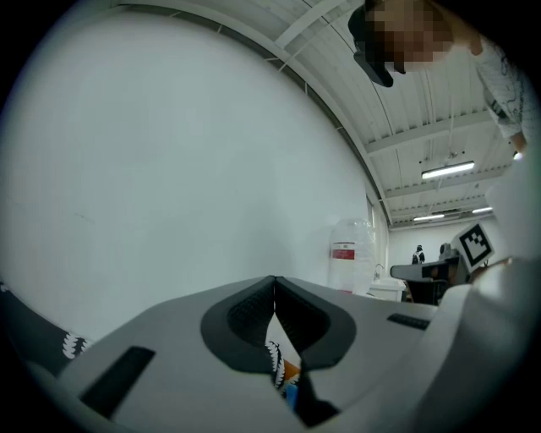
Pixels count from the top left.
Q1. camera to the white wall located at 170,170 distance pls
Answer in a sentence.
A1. Its depth is about 32.0 centimetres.

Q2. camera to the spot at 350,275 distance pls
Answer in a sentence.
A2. Its depth is about 63.4 centimetres.

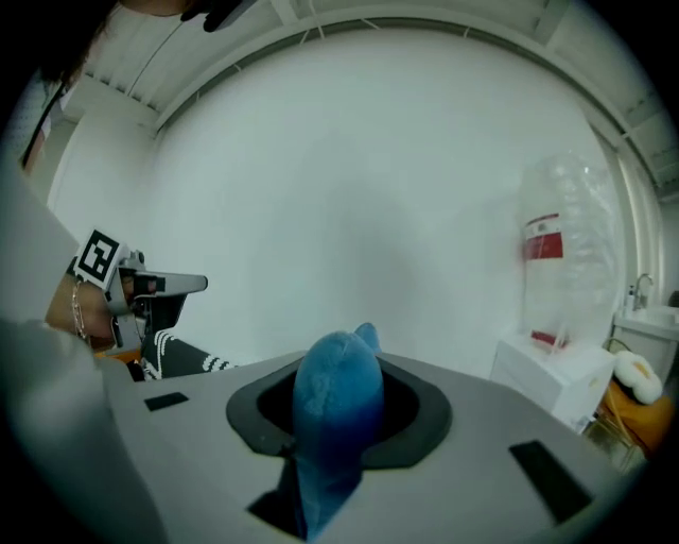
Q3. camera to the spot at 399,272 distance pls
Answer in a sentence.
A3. Its depth is about 44.0 centimetres.

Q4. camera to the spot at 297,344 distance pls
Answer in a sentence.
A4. Its depth is about 50.0 centimetres.

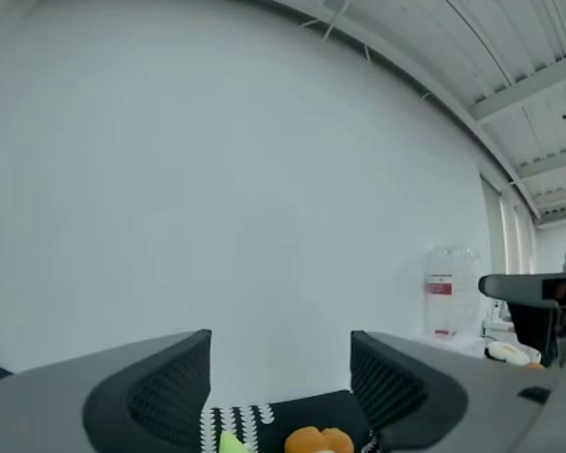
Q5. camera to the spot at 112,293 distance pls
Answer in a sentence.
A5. Its depth is about 51.8 centimetres.

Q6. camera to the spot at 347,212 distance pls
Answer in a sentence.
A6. Its depth is about 90.5 centimetres.

